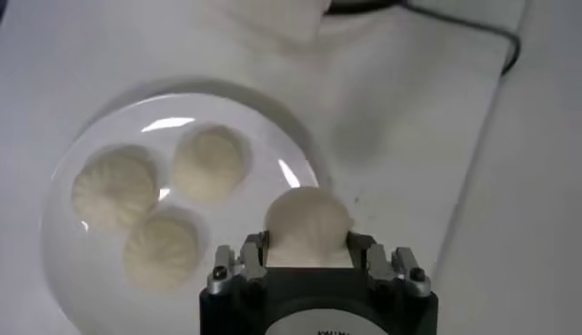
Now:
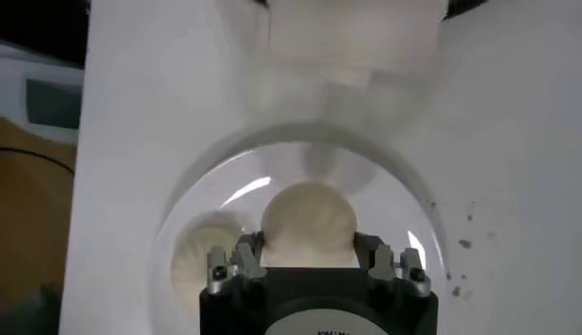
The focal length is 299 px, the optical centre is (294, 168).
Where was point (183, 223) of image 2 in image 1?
[97, 147]
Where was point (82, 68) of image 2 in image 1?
out of view
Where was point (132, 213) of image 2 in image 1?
[46, 127]
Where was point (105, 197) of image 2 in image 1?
[20, 103]
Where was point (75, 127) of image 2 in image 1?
out of view
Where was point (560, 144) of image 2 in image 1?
[426, 165]
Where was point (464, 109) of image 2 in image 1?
[365, 119]
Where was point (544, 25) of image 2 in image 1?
[435, 73]
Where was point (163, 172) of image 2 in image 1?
[90, 97]
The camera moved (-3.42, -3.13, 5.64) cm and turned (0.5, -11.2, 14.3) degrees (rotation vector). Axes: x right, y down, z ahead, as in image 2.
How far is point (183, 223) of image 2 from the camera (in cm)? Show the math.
Same point in image 1: (97, 147)
Lens distortion: small
With the camera's turn undone = (97, 147) rotated by (-0.5, 11.2, -14.3) degrees = (173, 189)
Disparity in y = 189 - 223 = -34 px
Pixels from centre = 189 - 168 = 21 px
Depth = (focal length * move down - pixels from centre * move ahead) / disparity = (299 * (-3.13) - 21 * 5.64) / (-34) = (-935.87 - 118.44) / (-34) = -1054.31 / (-34) = 31.0 cm
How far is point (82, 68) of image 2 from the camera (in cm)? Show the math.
Same point in image 1: out of view, so can't triangulate
Depth by eye: about 79.0 cm
